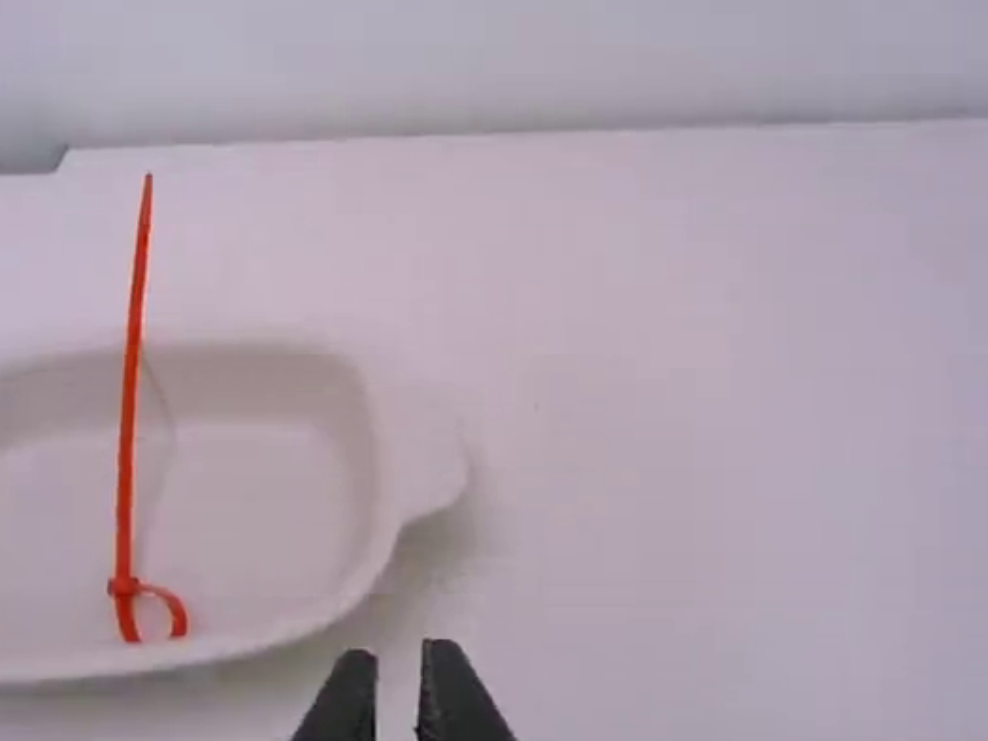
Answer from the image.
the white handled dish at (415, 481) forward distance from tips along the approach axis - 15 cm
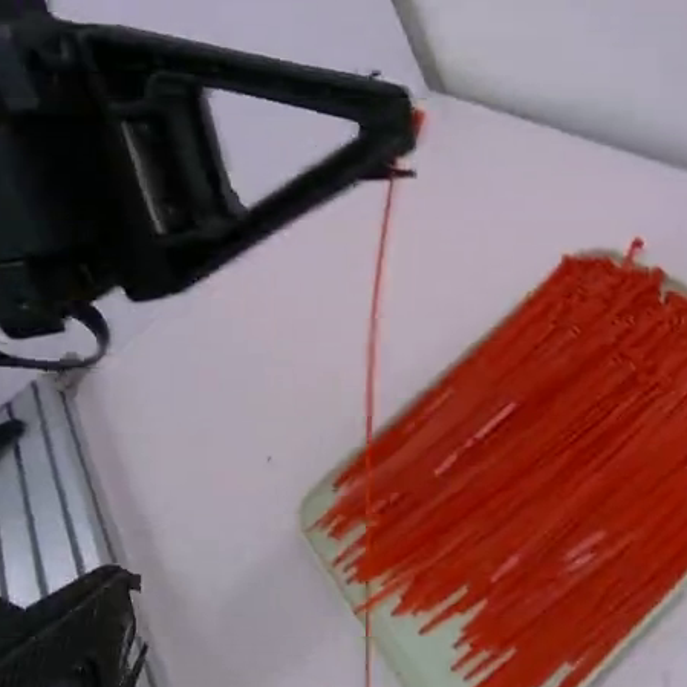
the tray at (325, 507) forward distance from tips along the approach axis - 35 cm
